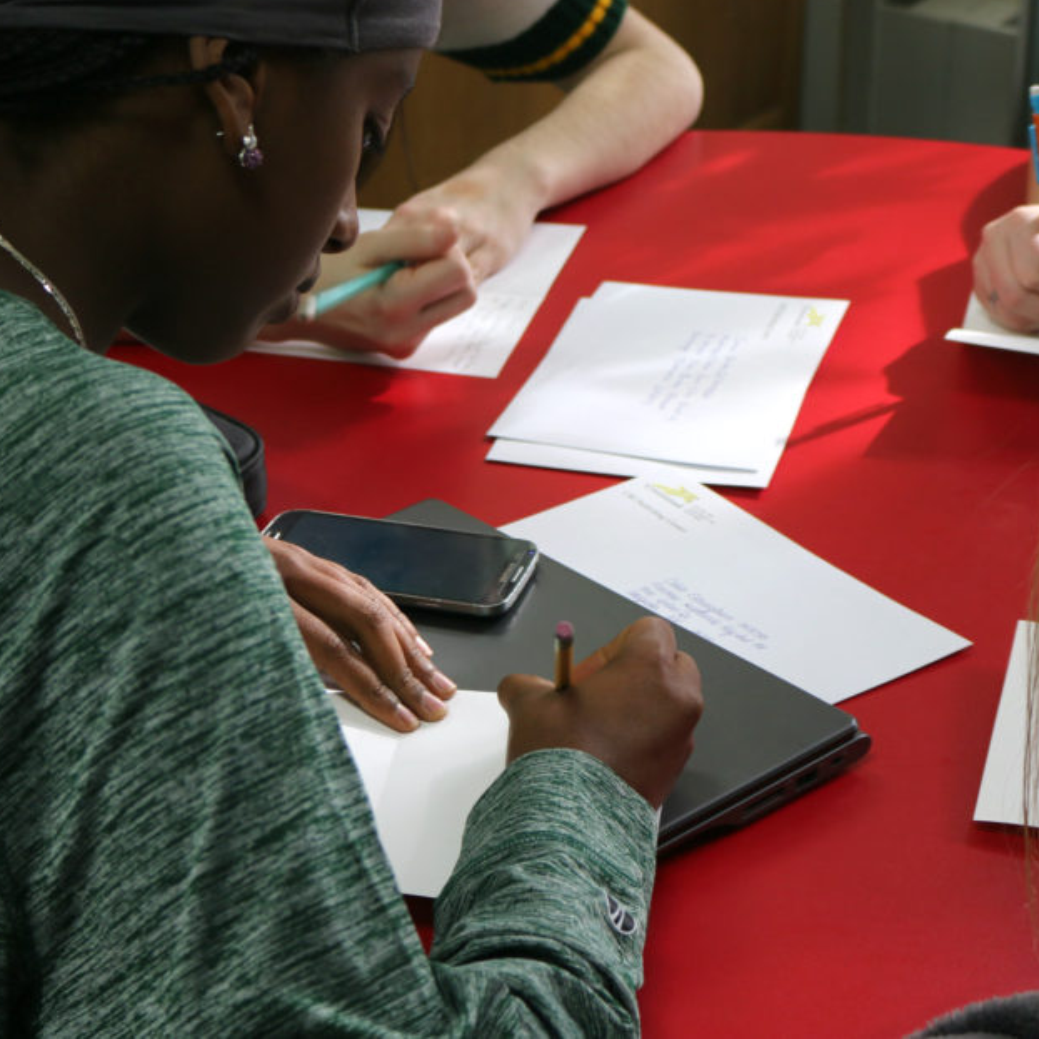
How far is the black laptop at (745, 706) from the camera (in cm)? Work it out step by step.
Endpoints: (388, 518), (855, 763)
Physical size ≈ 29.4 cm
Apparent size = √((855 - 388)² + (763 - 518)²) = 527 px
Focal length ≈ 1680 px
Distance = focal length · physical size / apparent size = 1680 · 29.4 / 527 = 93.7 cm
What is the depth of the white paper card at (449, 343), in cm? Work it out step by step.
Endpoints: (251, 349), (583, 227)
Physical size ≈ 30.7 cm
Apparent size = √((583 - 251)² + (349 - 227)²) = 354 px
Distance = focal length · physical size / apparent size = 1680 · 30.7 / 354 = 145.7 cm
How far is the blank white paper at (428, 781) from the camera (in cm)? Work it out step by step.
Endpoints: (329, 693), (437, 896)
Physical size ≈ 12.4 cm
Apparent size = √((437 - 329)² + (896 - 693)²) = 230 px
Distance = focal length · physical size / apparent size = 1680 · 12.4 / 230 = 90.6 cm
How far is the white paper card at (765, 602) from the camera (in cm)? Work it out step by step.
Endpoints: (504, 527), (968, 646)
Physical size ≈ 30.8 cm
Apparent size = √((968 - 504)² + (646 - 527)²) = 479 px
Distance = focal length · physical size / apparent size = 1680 · 30.8 / 479 = 108.0 cm
